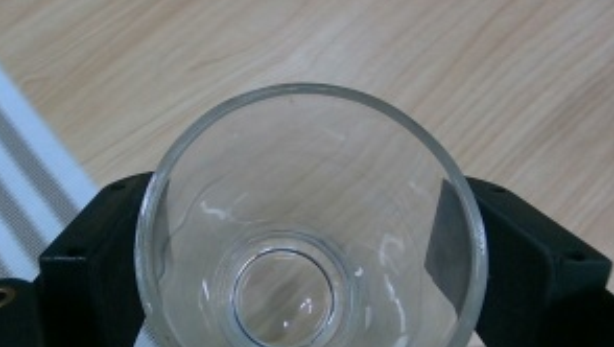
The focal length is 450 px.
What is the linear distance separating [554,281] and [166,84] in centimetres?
23.4

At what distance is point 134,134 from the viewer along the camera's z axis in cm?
24.8

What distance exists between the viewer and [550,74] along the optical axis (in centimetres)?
28.3

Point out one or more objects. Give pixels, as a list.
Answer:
- clear glass [308, 253]

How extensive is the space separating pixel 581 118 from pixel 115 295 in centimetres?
27.8

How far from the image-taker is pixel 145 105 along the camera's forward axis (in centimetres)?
25.5

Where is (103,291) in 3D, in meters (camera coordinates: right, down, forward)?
(-0.033, 0.019, 0.069)

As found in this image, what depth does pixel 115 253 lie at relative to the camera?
0.07 meters

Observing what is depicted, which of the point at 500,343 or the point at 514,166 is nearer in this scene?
the point at 500,343

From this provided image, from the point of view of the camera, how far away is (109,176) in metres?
0.24

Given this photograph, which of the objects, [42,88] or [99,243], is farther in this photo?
[42,88]

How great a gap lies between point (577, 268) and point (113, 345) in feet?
0.25

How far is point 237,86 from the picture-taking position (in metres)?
0.26

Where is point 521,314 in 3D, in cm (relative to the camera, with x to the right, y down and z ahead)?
(3.6, 2.4, 8.1)

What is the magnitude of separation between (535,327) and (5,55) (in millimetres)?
304

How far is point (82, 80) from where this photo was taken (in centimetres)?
25.8

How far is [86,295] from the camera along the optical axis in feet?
0.22

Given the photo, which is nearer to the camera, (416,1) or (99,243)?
(99,243)
